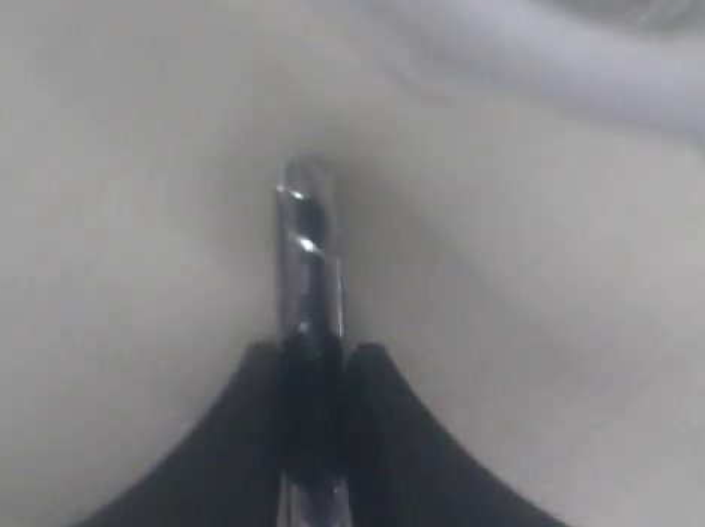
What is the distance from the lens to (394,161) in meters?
0.14

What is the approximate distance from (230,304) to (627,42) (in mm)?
86

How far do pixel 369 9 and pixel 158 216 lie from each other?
0.176 feet

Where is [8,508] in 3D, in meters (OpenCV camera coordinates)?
(-0.065, 0.046, 0.142)

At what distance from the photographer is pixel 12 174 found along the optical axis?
0.439 ft

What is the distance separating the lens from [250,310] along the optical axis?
5.40 inches

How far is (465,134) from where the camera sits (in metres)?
0.14

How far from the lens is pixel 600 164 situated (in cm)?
13.6

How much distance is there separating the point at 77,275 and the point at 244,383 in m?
0.05

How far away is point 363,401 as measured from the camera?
0.329 feet

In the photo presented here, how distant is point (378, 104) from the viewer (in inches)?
5.25

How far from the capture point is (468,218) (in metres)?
0.14

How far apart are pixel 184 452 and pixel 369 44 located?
0.264ft

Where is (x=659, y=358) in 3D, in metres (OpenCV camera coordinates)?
(0.056, 0.017, 0.140)

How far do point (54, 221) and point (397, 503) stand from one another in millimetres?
90

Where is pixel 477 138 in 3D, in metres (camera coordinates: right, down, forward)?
(0.023, -0.023, 0.135)

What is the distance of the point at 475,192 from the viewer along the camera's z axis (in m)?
0.14
